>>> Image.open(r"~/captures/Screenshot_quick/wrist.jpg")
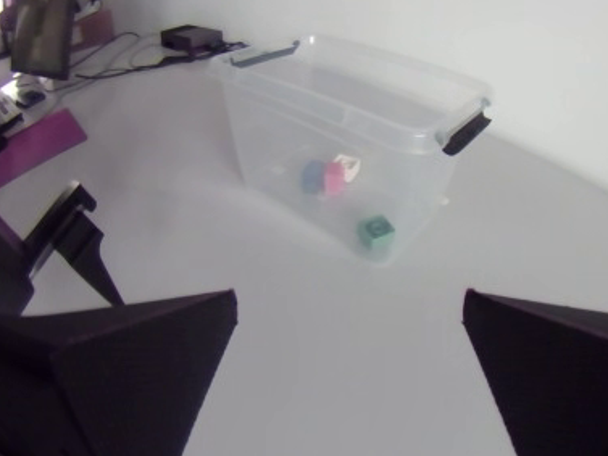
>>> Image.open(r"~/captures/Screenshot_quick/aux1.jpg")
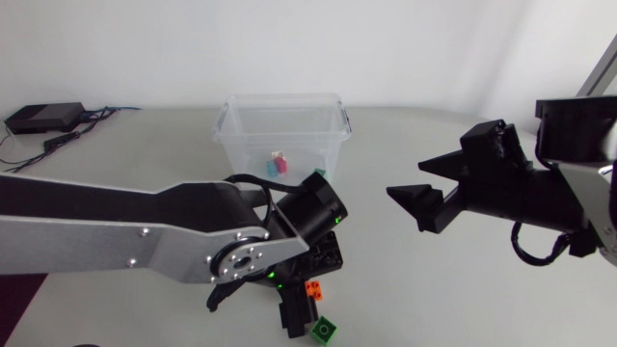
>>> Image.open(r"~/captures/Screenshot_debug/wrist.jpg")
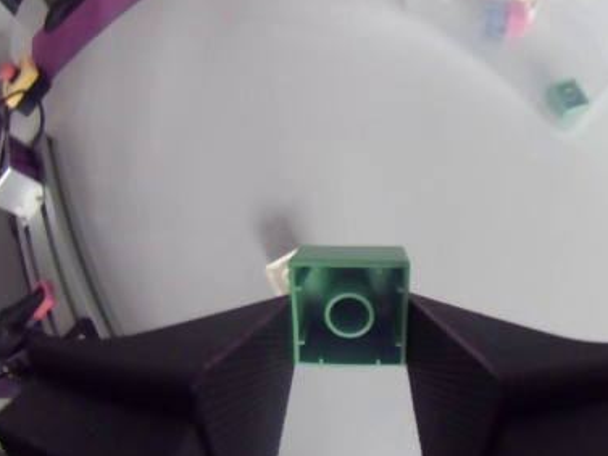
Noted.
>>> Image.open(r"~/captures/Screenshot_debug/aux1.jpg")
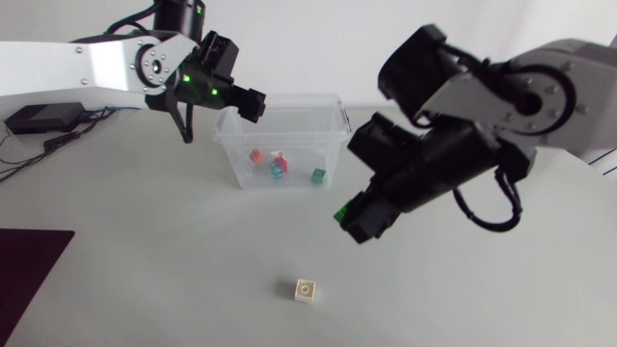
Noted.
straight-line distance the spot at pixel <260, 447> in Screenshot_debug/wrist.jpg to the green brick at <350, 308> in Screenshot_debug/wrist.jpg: 4.6 centimeters.
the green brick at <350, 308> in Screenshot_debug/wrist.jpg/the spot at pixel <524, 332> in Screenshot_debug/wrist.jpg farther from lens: The green brick at <350, 308> in Screenshot_debug/wrist.jpg.
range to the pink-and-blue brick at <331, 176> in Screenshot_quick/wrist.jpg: 35.7 centimeters.
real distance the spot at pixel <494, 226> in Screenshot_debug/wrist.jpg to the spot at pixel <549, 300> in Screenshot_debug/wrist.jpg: 7.9 centimeters.
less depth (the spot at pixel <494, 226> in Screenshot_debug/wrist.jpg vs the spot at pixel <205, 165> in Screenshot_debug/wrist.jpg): The spot at pixel <494, 226> in Screenshot_debug/wrist.jpg.
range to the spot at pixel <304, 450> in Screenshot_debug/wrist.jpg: 26.4 centimeters.
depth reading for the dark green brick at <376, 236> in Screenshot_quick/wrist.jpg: 36.5 centimeters.
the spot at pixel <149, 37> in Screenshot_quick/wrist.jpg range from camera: 122.9 centimeters.
